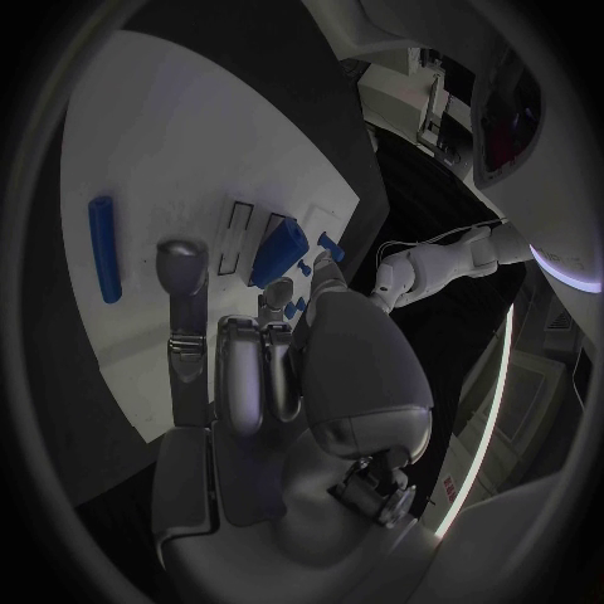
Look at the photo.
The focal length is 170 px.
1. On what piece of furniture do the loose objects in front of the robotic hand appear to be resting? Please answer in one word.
Table
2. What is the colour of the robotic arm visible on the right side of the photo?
The robotic arm is white or light grey.
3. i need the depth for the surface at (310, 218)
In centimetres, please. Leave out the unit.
21.4
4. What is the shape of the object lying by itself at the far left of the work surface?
The object is long and roughly cylindrical, like a rod.
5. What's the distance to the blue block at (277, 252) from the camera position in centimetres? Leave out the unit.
15.3
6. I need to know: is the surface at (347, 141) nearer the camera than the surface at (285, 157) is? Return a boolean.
False
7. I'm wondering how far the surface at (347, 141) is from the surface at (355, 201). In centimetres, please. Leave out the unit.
12.9
